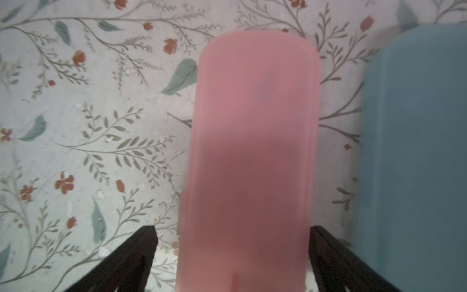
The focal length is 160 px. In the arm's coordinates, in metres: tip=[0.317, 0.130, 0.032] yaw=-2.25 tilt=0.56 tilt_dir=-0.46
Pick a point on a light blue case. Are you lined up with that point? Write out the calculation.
Light blue case: at (411, 226)
Going straight down, the gripper lands at: (234, 227)
Offset right in the picture ≈ 0.106 m
Offset up in the picture ≈ 0.006 m
Picture right, in the arm's axes = (cos(yaw), sin(yaw)) = (cos(-2.25), sin(-2.25)) = (-0.628, -0.778)
Picture up, in the arm's axes = (-sin(yaw), cos(yaw)) = (0.778, -0.628)
Move = offset right · picture right + offset up · picture up = 0.106 · (-0.628, -0.778) + 0.006 · (0.778, -0.628) = (-0.062, -0.086) m
Goal = tip + move = (0.317, 0.130) + (-0.062, -0.086) = (0.255, 0.044) m
Distance to move = √((-0.062)² + (-0.086)²) = 0.106 m
Lined up (within 0.02 m)? 0.106 ≥ 0.02, so no
